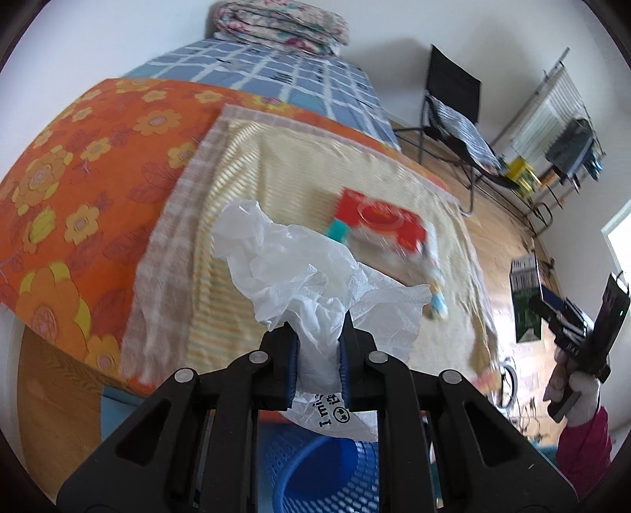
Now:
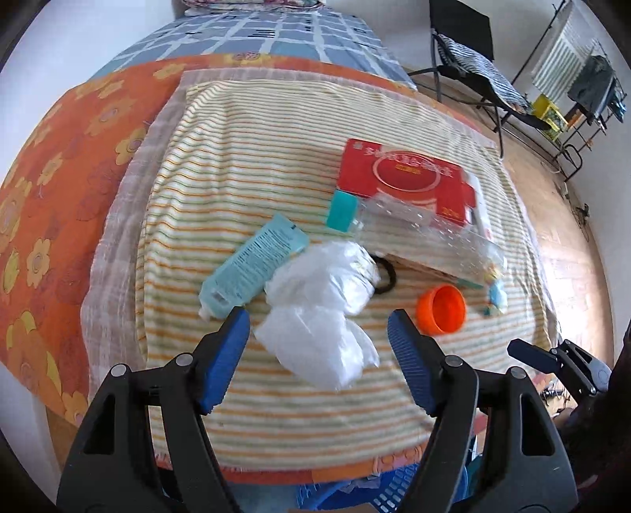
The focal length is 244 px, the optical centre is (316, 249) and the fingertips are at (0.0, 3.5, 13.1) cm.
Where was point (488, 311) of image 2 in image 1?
[431, 314]
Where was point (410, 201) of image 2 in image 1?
[380, 234]
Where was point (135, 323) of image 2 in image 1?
[192, 281]
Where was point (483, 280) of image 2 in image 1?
[427, 292]
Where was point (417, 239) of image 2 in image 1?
[382, 259]
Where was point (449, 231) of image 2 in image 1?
[404, 255]
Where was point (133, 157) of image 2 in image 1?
[187, 166]
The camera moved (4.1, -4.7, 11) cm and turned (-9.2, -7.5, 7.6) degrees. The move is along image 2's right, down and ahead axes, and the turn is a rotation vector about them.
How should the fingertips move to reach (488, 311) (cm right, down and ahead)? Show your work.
In image 1: (431, 314)
Lens distortion: too large to triangulate
Depth ~ 21.6 cm
Right of the camera ~ 19.1 cm
Down from the camera ~ 7.0 cm
Offset = (right, down, depth) - fingertips = (19.1, 7.0, 21.6) - (0.0, 3.5, 13.1) = (19.1, 3.5, 8.5) cm
Is that point where the fingertips would close? no
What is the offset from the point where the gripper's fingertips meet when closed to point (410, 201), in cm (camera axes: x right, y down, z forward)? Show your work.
In image 1: (380, 234)
Lens distortion: small
With the camera's turn undone = (380, 234) rotated by (9.2, 7.5, -7.6) degrees = (412, 181)
Disparity in y = 181 - 201 = -20 px
Pixels from centre = 181 - 249 = -68 px
Depth = (focal length * move down - pixels from centre * move ahead) / disparity = (244 * (-4.7) - (-68) * 11) / (-20) = (-1146.8 - (-748)) / (-20) = -398.8 / (-20) = 19.9 cm
Right of the camera ~ 8.2 cm
Down from the camera ~ -4.2 cm
Offset = (right, down, depth) - fingertips = (8.2, -4.2, 19.9) - (0.0, 3.5, 13.1) = (8.2, -7.7, 6.8) cm
Is that point where the fingertips would close? no
